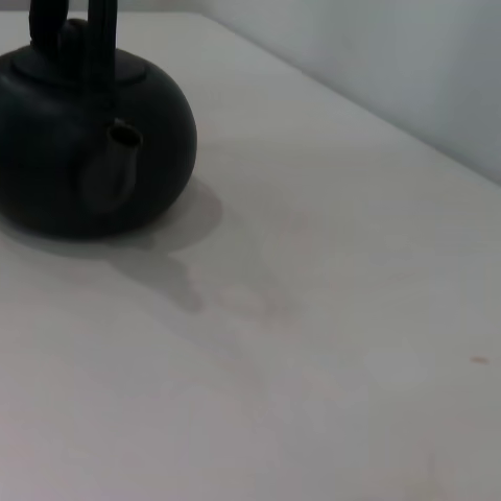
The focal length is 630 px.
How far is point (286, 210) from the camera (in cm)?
40.4
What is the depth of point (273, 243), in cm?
36.9
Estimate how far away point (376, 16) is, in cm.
55.1
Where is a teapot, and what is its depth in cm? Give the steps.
Location: (73, 146)
Opposite edges: (14, 50), (140, 227)
Apparent size = √((140 - 14)² + (227 - 50)²) = 217 px
True size ≈ 11.4 cm
Depth = focal length · true size / apparent size = 630 · 11.4 / 217 = 33.1 cm
